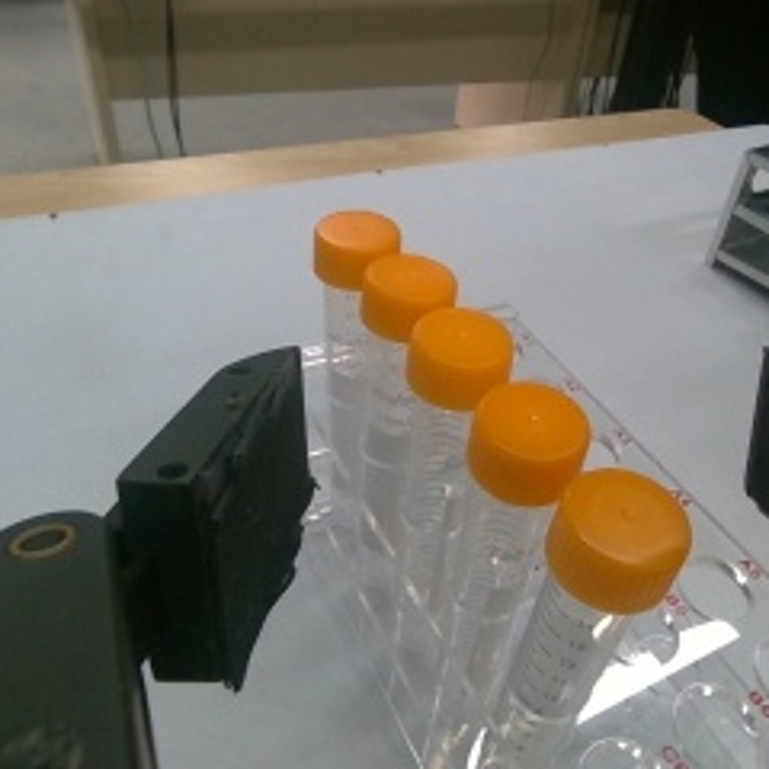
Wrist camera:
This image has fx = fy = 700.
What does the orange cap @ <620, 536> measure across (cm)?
approx. 1.9 cm
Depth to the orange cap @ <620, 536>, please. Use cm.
approx. 10.3 cm
